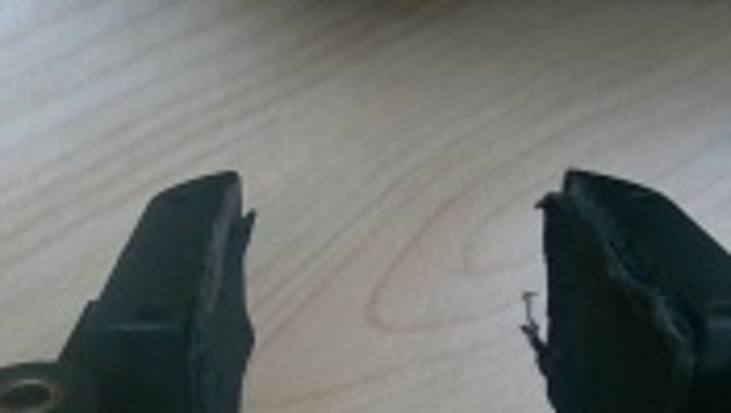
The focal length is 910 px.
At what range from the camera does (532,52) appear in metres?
0.19

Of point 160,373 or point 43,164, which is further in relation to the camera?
point 43,164

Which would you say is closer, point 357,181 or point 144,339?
point 144,339

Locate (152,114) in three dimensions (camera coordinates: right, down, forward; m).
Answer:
(-0.043, -0.018, 0.183)

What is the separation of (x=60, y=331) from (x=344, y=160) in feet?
0.22

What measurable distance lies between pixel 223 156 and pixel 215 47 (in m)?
0.02

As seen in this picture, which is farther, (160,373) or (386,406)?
(386,406)

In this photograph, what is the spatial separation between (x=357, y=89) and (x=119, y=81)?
48mm

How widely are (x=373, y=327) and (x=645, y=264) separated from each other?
0.10 m

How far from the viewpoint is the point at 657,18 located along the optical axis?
0.19 m

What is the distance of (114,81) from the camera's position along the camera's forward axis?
18.3cm

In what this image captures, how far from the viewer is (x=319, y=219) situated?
18.2 cm

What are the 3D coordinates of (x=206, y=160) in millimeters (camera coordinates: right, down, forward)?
(-32, -9, 182)

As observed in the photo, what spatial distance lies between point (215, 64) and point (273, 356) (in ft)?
0.20

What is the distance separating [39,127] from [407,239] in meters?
0.08

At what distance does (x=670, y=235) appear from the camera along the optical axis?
0.10m

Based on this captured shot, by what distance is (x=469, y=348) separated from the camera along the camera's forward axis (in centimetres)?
18.2

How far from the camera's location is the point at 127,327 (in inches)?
3.11

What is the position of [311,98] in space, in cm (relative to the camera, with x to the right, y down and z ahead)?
(-1.1, -2.2, 18.5)

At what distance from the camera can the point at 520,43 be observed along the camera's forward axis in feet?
0.62

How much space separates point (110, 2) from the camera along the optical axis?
0.605 feet
